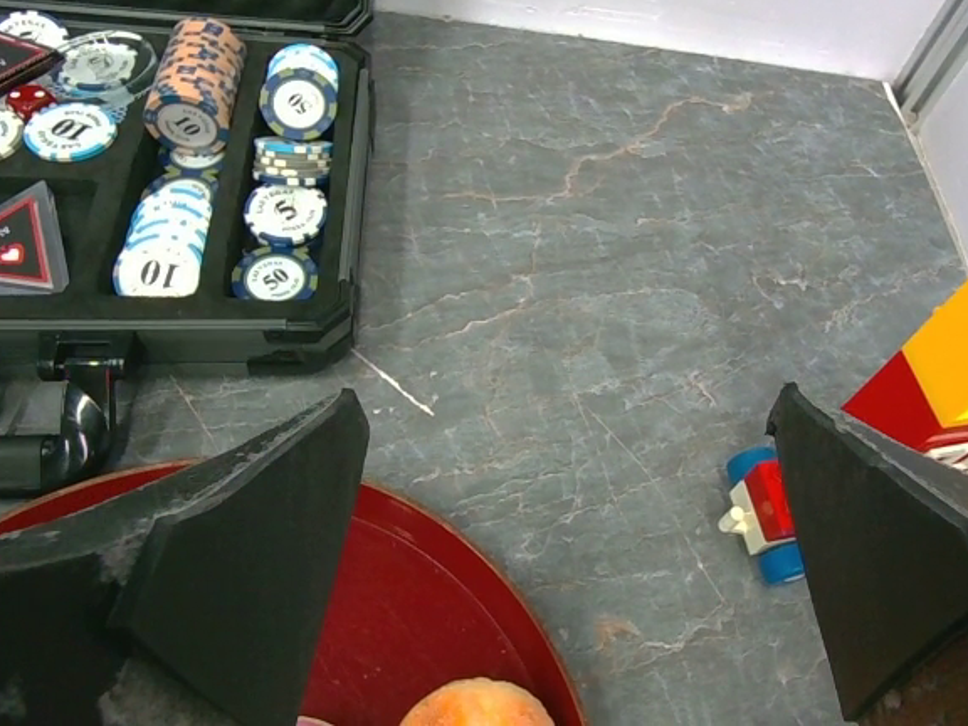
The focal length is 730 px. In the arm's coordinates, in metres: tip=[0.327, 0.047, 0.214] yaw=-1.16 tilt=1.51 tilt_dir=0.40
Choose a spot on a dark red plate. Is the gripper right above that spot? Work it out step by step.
Dark red plate: pixel (429, 624)
Going straight down, the gripper lands at: (497, 633)
Gap right in the picture ≈ -0.029 m
Gap up in the picture ≈ 0.002 m
Picture right, in the arm's axes = (cos(yaw), sin(yaw)) = (cos(-1.16), sin(-1.16)) = (0.399, -0.917)
Picture up, in the arm's axes = (-sin(yaw), cos(yaw)) = (0.917, 0.399)
Move = gap right × picture right + gap up × picture up = -0.029 × (0.399, -0.917) + 0.002 × (0.917, 0.399) = (-0.010, 0.027) m
Target = tip + move = (0.327, 0.047) + (-0.010, 0.027) = (0.317, 0.074) m
Length of the move = √((-0.010)² + 0.027²) = 0.029 m
Lined up (within 0.02 m)? 0.029 ≥ 0.02, so no
